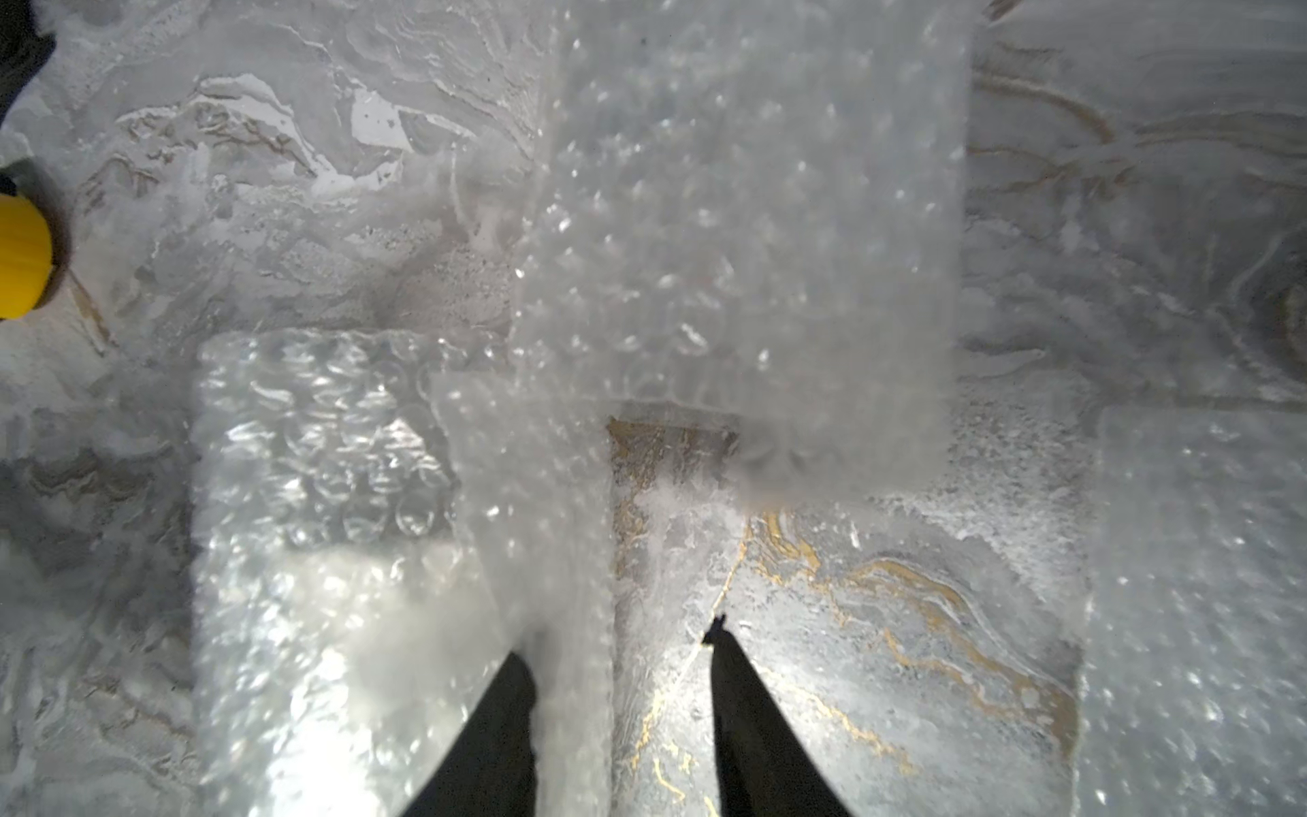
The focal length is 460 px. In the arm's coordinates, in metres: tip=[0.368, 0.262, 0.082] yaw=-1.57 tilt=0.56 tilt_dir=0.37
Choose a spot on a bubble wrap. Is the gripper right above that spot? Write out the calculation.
Bubble wrap: pixel (1178, 549)
Where the gripper would land: (680, 564)
Error right in the image ~ 0.146 m
Error up in the image ~ 0.014 m
Image right, in the arm's axes = (cos(yaw), sin(yaw)) = (cos(-1.57), sin(-1.57)) = (0.001, -1.000)
Image up, in the arm's axes = (-sin(yaw), cos(yaw)) = (1.000, 0.001)
Move = error right * image right + error up * image up = 0.146 * (0.001, -1.000) + 0.014 * (1.000, 0.001) = (0.014, -0.146) m
Goal = tip + move = (0.368, 0.262) + (0.014, -0.146) = (0.382, 0.116) m
Length of the move = sqrt(0.014**2 + (-0.146)**2) = 0.147 m
Lined up (within 0.02 m)? 0.147 >= 0.02, so no
